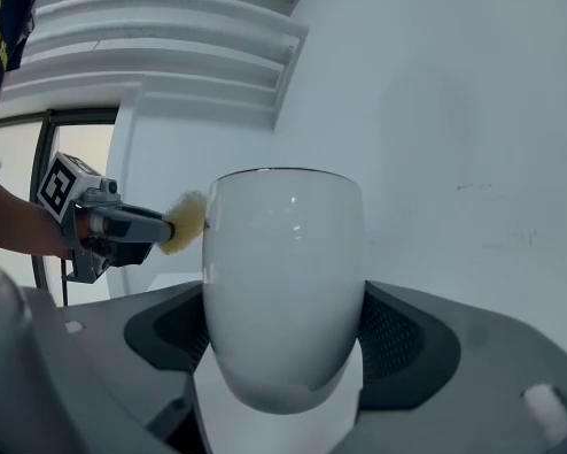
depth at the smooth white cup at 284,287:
56 mm.
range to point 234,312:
60 mm.
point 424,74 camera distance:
225 mm.
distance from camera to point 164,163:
881 mm.
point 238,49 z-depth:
729 mm.
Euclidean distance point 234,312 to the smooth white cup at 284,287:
21 mm.
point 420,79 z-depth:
238 mm.
